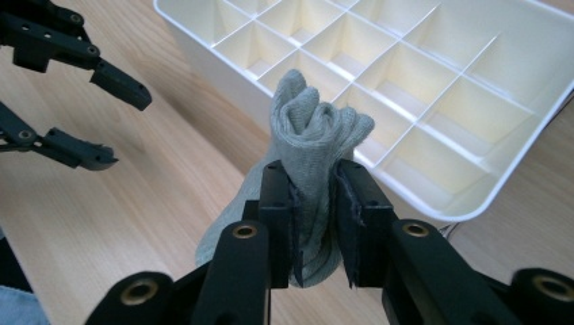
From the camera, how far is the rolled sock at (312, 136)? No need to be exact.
About 88 mm.
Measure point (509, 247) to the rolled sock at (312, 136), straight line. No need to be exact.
About 212 mm.
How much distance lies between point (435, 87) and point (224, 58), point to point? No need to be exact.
About 179 mm.
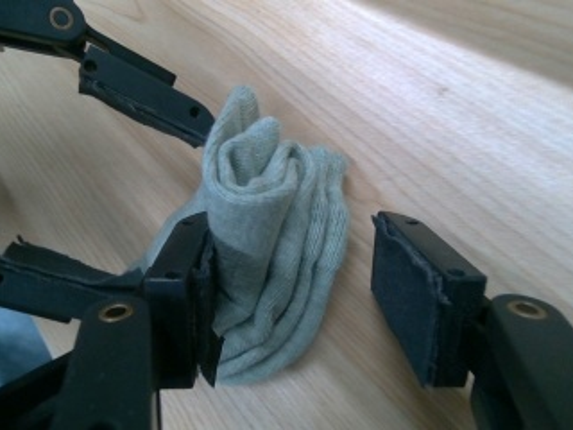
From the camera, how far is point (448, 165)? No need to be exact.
About 113 mm.
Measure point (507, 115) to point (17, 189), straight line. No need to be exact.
About 202 mm.
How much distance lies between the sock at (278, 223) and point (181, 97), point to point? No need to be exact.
About 45 mm.
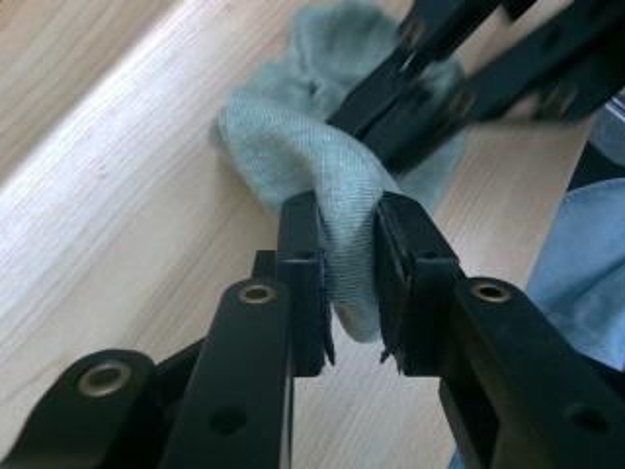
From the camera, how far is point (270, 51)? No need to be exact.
About 166 mm.
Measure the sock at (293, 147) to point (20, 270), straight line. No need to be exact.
About 100 mm.
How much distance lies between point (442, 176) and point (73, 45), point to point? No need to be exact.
About 143 mm.
